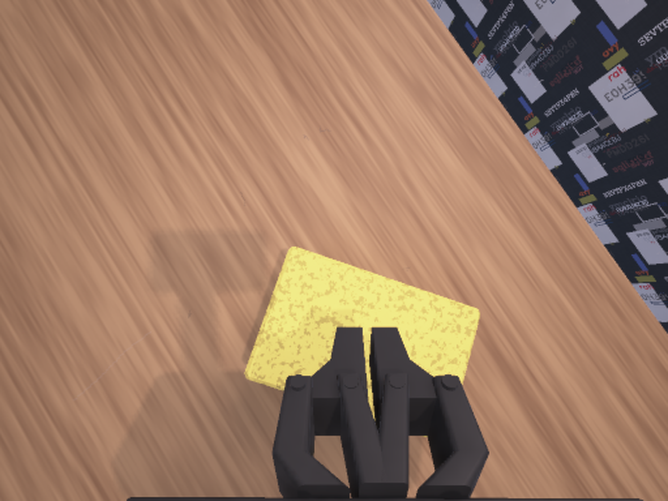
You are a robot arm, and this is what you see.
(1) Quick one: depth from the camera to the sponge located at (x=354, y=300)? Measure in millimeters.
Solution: around 176 mm
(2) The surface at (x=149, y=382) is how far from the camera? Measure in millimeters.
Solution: around 198 mm
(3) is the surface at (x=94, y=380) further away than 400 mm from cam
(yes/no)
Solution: no
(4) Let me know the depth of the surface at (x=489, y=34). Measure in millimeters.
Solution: around 611 mm
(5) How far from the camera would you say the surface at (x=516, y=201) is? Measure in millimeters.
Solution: around 232 mm
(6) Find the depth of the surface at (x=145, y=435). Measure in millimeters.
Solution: around 194 mm
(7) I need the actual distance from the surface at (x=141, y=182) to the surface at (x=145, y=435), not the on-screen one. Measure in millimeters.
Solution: around 149 mm
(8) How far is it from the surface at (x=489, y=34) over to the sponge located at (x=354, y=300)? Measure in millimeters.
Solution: around 655 mm
